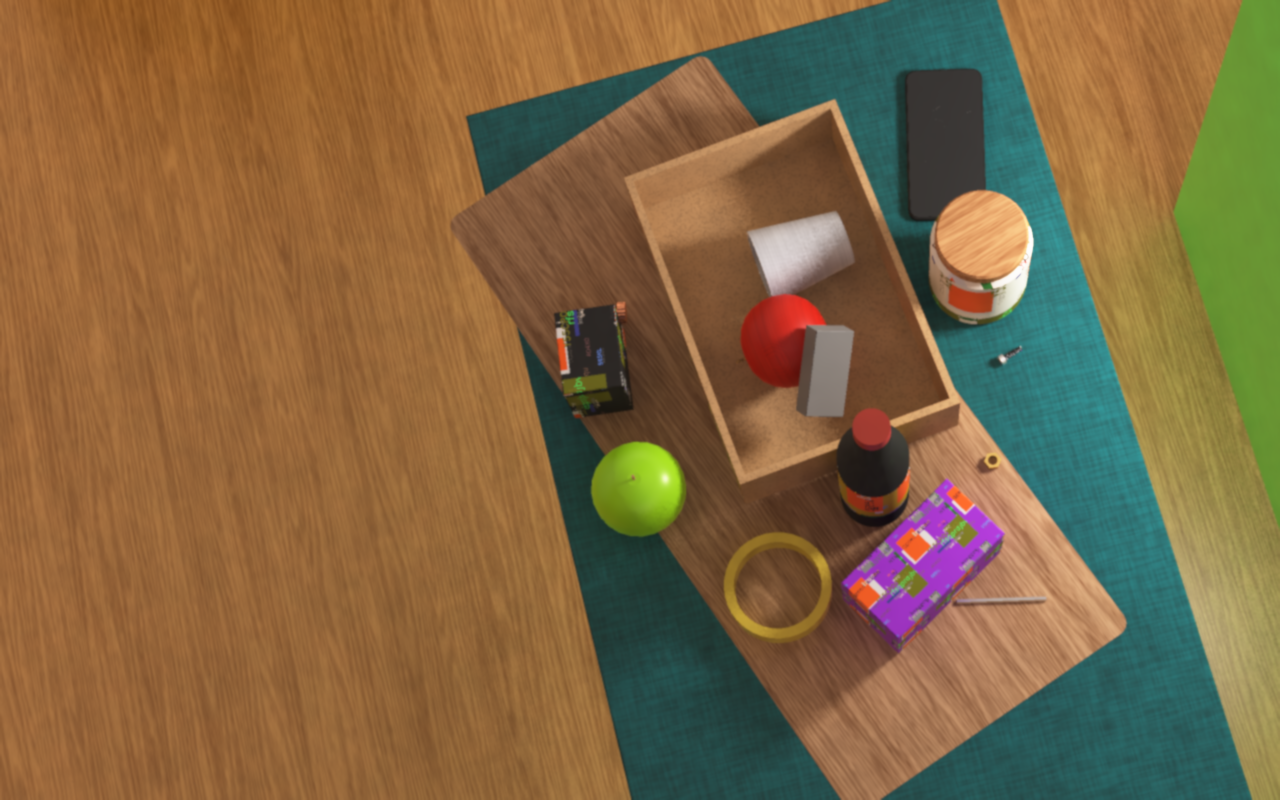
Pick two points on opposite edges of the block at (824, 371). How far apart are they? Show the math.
Physical size ≈ 7.9 cm
Edge pixels: (819, 416), (830, 325)
Size in pixels = √((830 - 819)² + (416 - 325)²) = 92 px
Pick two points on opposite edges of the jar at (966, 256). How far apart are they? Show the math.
Physical size ≈ 8.3 cm
Edge pixels: (930, 255), (1029, 259)
Size in pixels = √((1029 - 930)² + (259 - 255)²) = 99 px
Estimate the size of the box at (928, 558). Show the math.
Physical size ≈ 13.3 cm
Edge pixels: (866, 621), (978, 509)
Size in pixels = √((978 - 866)² + (621 - 509)²) = 158 px
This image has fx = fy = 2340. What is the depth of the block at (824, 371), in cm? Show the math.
Depth = focal length × physical size / size in pixels = 2340 × 7.9 / 92 = 200.9 cm
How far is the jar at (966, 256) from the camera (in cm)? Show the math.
Depth = focal length × physical size / size in pixels = 2340 × 8.3 / 99 = 196.2 cm
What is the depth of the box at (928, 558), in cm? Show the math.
Depth = focal length × physical size / size in pixels = 2340 × 13.3 / 158 = 197.0 cm
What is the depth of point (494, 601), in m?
2.98
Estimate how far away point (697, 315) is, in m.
2.11
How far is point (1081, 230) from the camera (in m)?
3.03
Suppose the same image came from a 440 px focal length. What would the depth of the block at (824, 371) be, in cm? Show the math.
Depth = focal length × physical size / size in pixels = 440 × 7.9 / 92 = 37.8 cm
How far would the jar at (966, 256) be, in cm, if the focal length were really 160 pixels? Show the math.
Depth = focal length × physical size / size in pixels = 160 × 8.3 / 99 = 13.4 cm
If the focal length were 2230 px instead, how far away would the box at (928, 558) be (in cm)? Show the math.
Depth = focal length × physical size / size in pixels = 2230 × 13.3 / 158 = 187.7 cm
